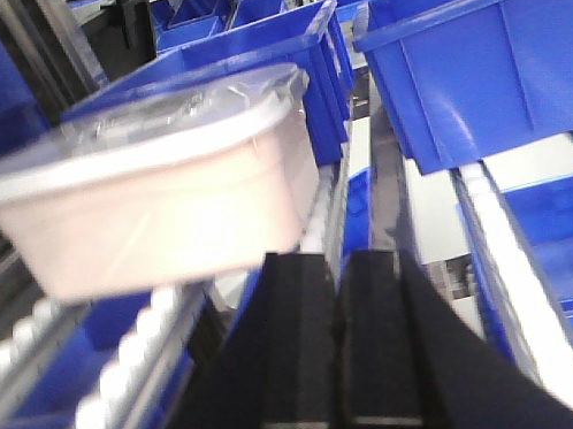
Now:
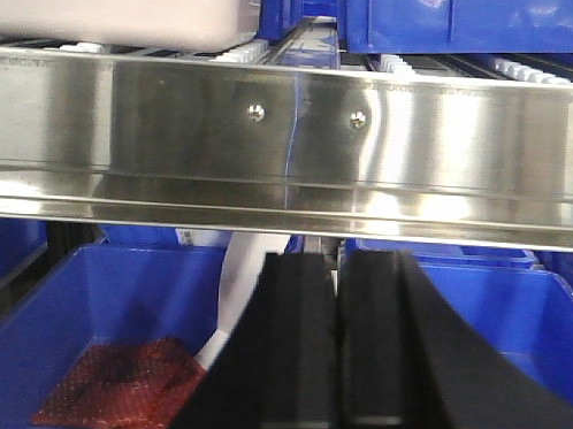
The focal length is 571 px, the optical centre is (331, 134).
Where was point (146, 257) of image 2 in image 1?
hidden
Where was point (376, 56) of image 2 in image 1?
[455, 170]
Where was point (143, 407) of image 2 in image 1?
out of view
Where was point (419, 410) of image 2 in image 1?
on the gripper
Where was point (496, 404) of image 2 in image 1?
on the gripper
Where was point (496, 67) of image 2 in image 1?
out of view
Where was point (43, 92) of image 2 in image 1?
out of view
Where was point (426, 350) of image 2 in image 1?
on the gripper
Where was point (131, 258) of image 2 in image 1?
hidden
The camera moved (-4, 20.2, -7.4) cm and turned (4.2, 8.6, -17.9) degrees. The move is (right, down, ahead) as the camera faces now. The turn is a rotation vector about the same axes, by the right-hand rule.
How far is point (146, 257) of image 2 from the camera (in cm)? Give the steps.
Same point in image 1: hidden, so can't triangulate
Estimated depth ≈ 97.3 cm
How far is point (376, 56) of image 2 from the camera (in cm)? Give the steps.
Same point in image 1: (455, 170)
Lens distortion: small
Corrected for the turn = (455, 170) rotated by (-4.2, -8.6, 17.9) degrees = (346, 234)
Shift in y = 234 − 56 = 178 px
Pixels from centre = 234 − 134 = 100 px
Depth = (focal length × move down − pixels from centre × move ahead) ÷ shift = (571 × 20.2 − 100 × (-7.4)) ÷ 178 = (11534.2 − (-740)) ÷ 178 = 12274.2 ÷ 178 = 69.0 cm
